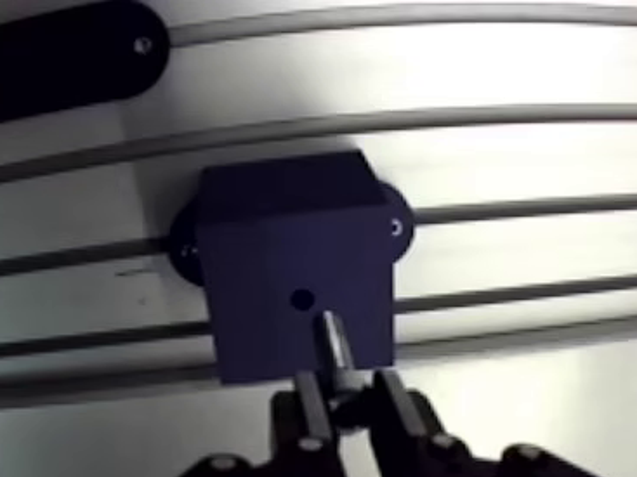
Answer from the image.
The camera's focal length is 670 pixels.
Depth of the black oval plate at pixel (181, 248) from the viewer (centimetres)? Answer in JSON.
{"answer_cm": 31.7}
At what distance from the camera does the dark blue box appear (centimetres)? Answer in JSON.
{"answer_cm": 24.9}
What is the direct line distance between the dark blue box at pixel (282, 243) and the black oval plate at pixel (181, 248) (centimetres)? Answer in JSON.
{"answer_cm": 8.0}
